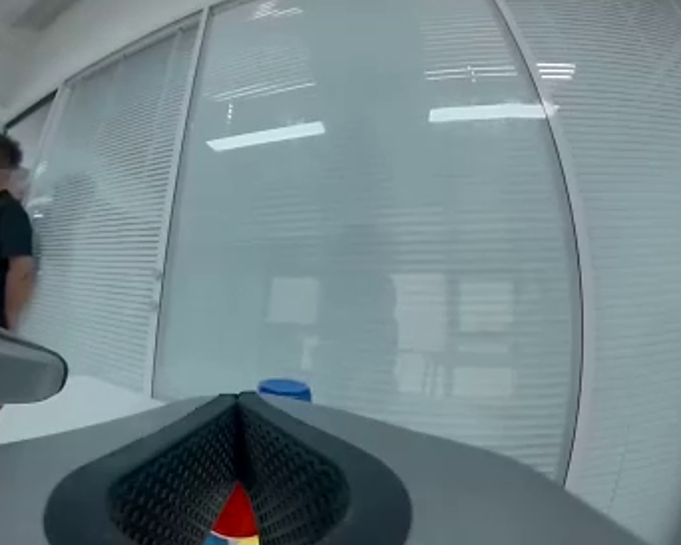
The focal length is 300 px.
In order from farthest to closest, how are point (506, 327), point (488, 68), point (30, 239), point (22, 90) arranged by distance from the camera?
point (22, 90) → point (30, 239) → point (488, 68) → point (506, 327)

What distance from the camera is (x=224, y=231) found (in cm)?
77.4

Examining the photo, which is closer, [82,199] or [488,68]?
[488,68]

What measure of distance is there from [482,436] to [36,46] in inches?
139.29

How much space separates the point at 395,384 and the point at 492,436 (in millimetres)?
245

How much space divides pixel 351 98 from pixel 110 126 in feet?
3.320

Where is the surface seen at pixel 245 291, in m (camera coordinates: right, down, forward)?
(-0.237, 0.051, 0.743)

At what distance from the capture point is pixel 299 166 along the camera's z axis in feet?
2.514

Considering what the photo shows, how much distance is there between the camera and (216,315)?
747 mm

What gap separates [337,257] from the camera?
0.722 m

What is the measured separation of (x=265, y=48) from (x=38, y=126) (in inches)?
65.66

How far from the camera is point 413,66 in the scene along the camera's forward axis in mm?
758

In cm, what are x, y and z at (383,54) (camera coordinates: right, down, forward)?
(15.9, -62.2, 77.5)

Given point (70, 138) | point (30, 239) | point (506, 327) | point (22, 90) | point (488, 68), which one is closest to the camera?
point (506, 327)

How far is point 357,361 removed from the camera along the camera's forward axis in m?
0.687

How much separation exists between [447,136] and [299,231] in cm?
43.9

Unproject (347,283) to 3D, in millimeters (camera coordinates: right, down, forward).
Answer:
(17, 25, 711)

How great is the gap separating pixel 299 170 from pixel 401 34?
0.536 metres

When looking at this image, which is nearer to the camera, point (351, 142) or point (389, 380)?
point (389, 380)

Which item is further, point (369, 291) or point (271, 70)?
point (271, 70)

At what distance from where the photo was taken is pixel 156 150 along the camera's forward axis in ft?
2.813

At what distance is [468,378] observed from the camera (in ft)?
2.133

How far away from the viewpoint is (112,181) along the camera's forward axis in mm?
873
